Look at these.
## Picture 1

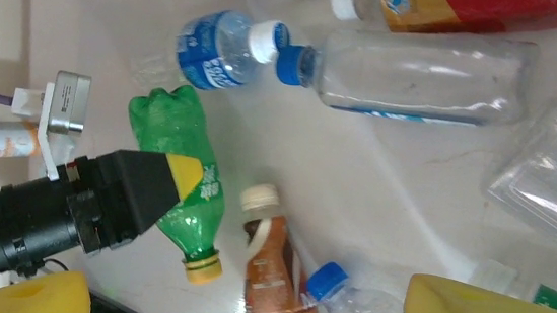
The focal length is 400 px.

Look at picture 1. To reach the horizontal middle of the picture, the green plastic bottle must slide right.
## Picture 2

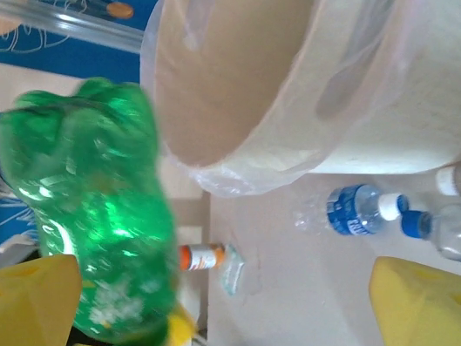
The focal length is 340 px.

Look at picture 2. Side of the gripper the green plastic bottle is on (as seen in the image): left
